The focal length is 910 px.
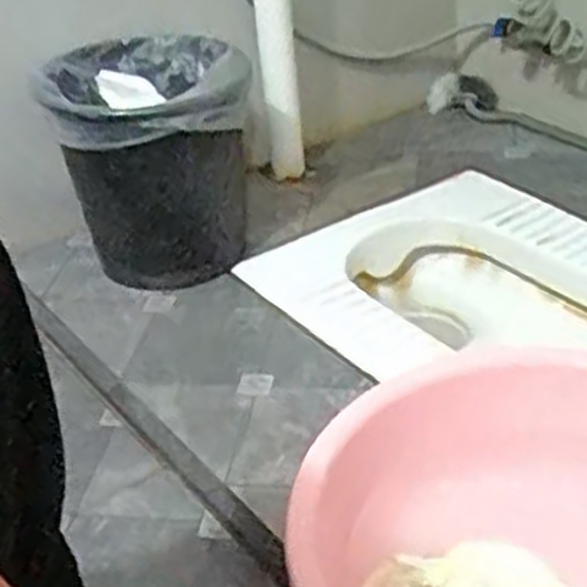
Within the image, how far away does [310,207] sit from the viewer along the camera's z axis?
131.7 cm

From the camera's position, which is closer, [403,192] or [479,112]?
[403,192]

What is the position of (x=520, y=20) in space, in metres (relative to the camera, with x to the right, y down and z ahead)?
(0.339, -0.407, 1.351)

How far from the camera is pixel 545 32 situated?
1.312m

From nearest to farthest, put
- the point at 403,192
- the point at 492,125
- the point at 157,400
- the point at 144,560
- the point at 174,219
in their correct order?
the point at 144,560, the point at 157,400, the point at 174,219, the point at 403,192, the point at 492,125

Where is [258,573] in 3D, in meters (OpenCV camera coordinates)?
(-0.031, 0.246, 0.792)

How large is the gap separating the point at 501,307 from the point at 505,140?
36.9 cm

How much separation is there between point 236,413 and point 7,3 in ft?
1.712

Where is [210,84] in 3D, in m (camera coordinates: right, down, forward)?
(-0.100, -0.256, 1.136)

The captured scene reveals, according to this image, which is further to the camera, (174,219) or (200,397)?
(174,219)

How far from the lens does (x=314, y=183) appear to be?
1314 millimetres

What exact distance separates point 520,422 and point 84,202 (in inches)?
23.40

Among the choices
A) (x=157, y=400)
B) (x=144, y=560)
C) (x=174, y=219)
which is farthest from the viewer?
(x=174, y=219)

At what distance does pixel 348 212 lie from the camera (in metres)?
1.279

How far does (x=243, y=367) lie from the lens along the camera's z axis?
93.1 centimetres

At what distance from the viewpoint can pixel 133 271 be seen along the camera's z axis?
3.634 feet

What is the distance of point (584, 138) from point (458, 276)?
0.321 m

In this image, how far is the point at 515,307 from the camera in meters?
1.172

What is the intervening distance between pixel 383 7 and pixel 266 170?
0.445 meters

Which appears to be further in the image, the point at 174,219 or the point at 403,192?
the point at 403,192

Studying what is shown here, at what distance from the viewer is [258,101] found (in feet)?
4.199

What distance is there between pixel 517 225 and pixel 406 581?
2.214 feet

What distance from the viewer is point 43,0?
1.051m
